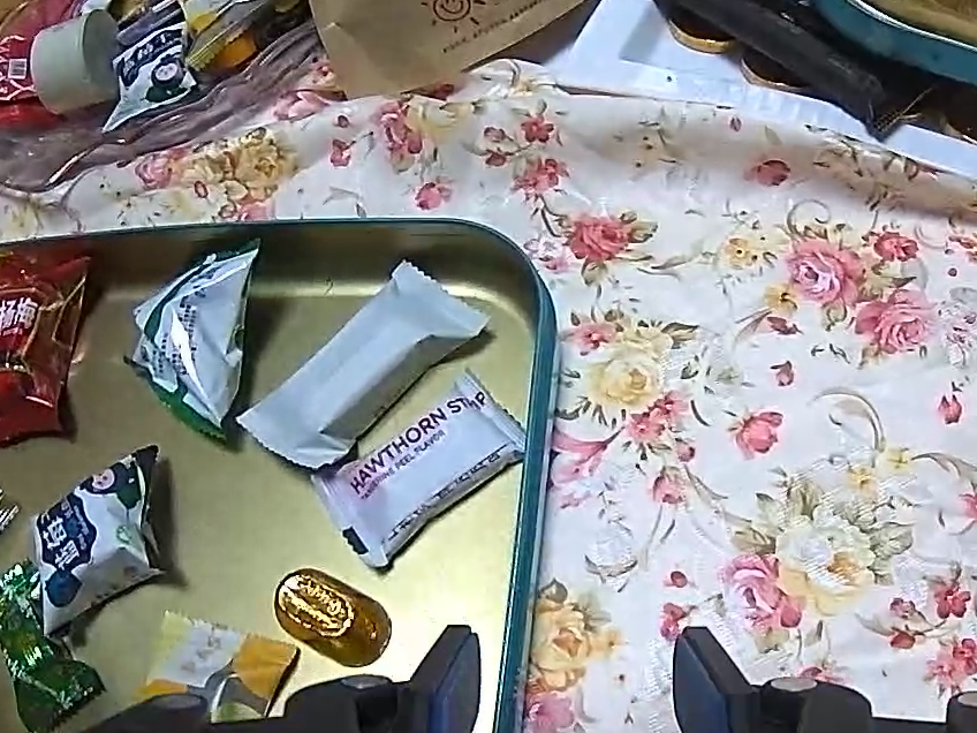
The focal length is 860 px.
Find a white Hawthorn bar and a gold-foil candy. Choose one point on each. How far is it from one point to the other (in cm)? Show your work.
White Hawthorn bar: pixel (431, 459), depth ≈ 26.8 cm
Gold-foil candy: pixel (328, 616), depth ≈ 24.8 cm
Difference in the image plane ≈ 5.5 cm
Depth difference = 26.8 - 24.8 = 2.0 cm
Distance = sqrt(difference in the image plane^2 + depth difference^2) = sqrt(5.5^2 + 2.0^2) = 5.9 cm
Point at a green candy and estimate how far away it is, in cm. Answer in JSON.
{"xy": [33, 648], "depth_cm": 24.8}
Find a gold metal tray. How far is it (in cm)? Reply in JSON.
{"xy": [534, 418], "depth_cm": 25.2}
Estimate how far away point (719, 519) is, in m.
0.27
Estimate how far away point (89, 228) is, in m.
0.34
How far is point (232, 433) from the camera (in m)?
0.29
